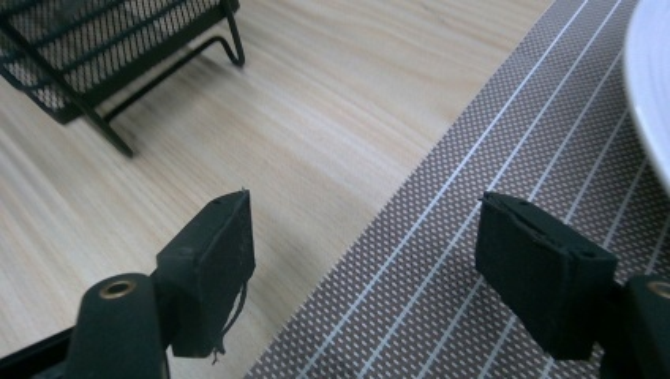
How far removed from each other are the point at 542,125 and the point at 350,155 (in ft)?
0.253

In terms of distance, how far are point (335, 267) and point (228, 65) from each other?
10.9 centimetres

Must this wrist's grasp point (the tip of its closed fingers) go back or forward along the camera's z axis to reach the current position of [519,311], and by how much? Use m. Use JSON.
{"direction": "back", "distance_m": 0.038}

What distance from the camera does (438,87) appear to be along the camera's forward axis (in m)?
0.147

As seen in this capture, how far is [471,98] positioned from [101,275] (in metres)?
0.153

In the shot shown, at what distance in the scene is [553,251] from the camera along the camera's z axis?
64mm

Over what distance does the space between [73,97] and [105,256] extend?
0.174ft

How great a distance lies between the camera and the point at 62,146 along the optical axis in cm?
14.1

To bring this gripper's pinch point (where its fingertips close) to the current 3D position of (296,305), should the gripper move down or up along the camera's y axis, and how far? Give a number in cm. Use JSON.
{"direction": "down", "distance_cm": 2.9}

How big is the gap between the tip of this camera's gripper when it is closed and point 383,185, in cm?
1.7

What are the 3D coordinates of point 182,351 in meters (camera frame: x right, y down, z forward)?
(-0.029, 0.031, 0.065)

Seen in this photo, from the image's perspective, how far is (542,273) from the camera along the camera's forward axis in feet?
0.218

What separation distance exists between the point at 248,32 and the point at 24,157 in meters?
0.111

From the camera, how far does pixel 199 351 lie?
0.065 metres

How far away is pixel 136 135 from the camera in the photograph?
14.2 cm

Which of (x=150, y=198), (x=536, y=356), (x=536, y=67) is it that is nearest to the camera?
(x=536, y=356)

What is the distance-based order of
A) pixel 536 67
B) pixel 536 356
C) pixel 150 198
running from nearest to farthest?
1. pixel 536 356
2. pixel 150 198
3. pixel 536 67

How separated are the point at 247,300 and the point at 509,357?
78mm

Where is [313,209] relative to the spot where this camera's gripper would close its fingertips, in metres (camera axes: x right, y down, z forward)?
(-0.016, 0.001, 0.009)

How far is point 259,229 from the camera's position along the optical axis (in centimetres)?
11.9

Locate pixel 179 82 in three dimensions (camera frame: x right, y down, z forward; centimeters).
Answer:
(-7.1, -4.8, 15.6)

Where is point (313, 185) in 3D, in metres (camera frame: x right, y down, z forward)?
(-0.008, -0.001, 0.126)

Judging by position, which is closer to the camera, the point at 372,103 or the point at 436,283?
the point at 436,283

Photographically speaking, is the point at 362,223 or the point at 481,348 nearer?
the point at 481,348

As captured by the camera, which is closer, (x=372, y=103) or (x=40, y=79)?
(x=40, y=79)

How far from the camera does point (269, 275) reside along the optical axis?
4.35 inches

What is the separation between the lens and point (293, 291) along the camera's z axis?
0.108 m
